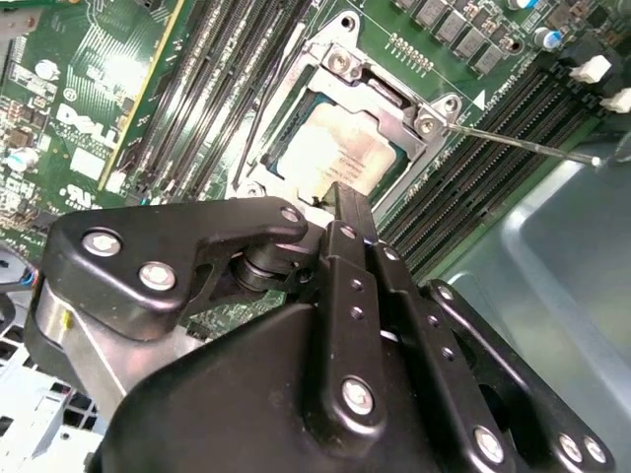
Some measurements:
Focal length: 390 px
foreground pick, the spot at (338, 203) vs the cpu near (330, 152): the spot at (338, 203)
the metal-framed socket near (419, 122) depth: 6.6 in
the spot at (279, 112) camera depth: 6.6 in
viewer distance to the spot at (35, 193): 7.5 in
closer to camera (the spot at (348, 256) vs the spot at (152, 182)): the spot at (348, 256)
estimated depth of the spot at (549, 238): 6.9 in
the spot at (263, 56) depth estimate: 6.2 in
